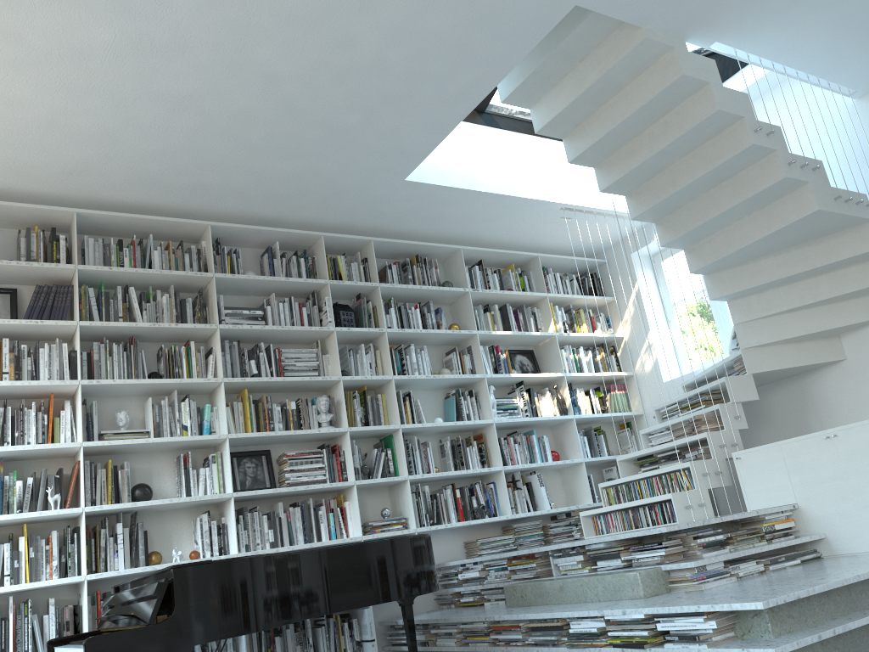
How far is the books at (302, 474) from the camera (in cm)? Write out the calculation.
Edges: (278, 476), (326, 472)
Physical size ≈ 32.6 cm
Size in pixels = √((326 − 278)² + (476 − 472)²) = 48 px
Focal length ≈ 750 px
Depth = focal length × physical size ÷ size in pixels = 750 × 32.6 ÷ 48 = 509.4 cm
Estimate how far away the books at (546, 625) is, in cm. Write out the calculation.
Edges: (524, 626), (569, 625)
Physical size ≈ 22.9 cm
Size in pixels = √((569 − 524)² + (626 − 625)²) = 45 px
Depth = focal length × physical size ÷ size in pixels = 750 × 22.9 ÷ 45 = 381.7 cm
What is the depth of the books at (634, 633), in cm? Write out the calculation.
Edges: (607, 633), (659, 633)
Physical size ≈ 23.1 cm
Size in pixels = 659 − 607 = 52 px
Depth = focal length × physical size ÷ size in pixels = 750 × 23.1 ÷ 52 = 333.2 cm
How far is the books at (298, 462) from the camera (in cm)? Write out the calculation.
Edges: (278, 466), (323, 460)
Physical size ≈ 30.9 cm
Size in pixels = √((323 − 278)² + (466 − 460)²) = 45 px
Depth = focal length × physical size ÷ size in pixels = 750 × 30.9 ÷ 45 = 515.0 cm
